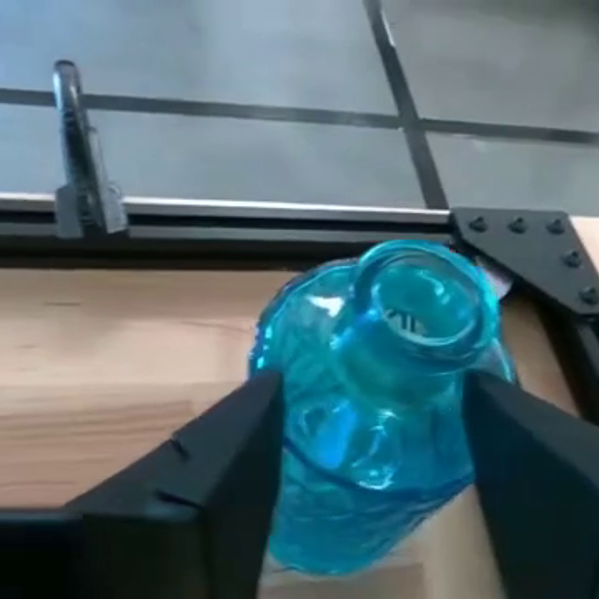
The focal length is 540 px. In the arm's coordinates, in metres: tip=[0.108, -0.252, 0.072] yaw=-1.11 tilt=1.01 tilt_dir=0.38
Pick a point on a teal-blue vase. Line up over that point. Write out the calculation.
Teal-blue vase: pixel (385, 375)
Where the gripper would land: (377, 390)
Error right in the image ≈ 0.000 m
Error up in the image ≈ -0.001 m
Image right, in the arm's axes = (cos(yaw), sin(yaw)) = (cos(-1.11), sin(-1.11)) = (0.445, -0.896)
Image up, in the arm's axes = (-sin(yaw), cos(yaw)) = (0.896, 0.445)
Move = error right * image right + error up * image up = 0.000 * (0.445, -0.896) + (-0.001) * (0.896, 0.445) = (-0.001, 0.000) m
New position = tip + move = (0.108, -0.252) + (-0.001, 0.000) = (0.107, -0.252) m
Distance to move = sqrt((-0.001)^2 + 0.000^2) = 0.001 m
Lined up already (within 0.02 m)? 0.001 < 0.02, so yes
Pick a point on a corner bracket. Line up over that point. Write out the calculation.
Corner bracket: pixel (541, 250)
Where the gripper would land: (377, 390)
Error right in the image ≈ 0.097 m
Error up in the image ≈ 0.114 m
Image right, in the arm's axes = (cos(yaw), sin(yaw)) = (cos(-1.11), sin(-1.11)) = (0.445, -0.896)
Image up, in the arm's axes = (-sin(yaw), cos(yaw)) = (0.896, 0.445)
Move = error right * image right + error up * image up = 0.097 * (0.445, -0.896) + 0.114 * (0.896, 0.445) = (0.145, -0.036) m
New position = tip + move = (0.108, -0.252) + (0.145, -0.036) = (0.253, -0.288) m
Distance to move = sqrt(0.145^2 + (-0.036)^2) = 0.149 m
Lined up already (within 0.02 m)? 0.149 >= 0.02, so no
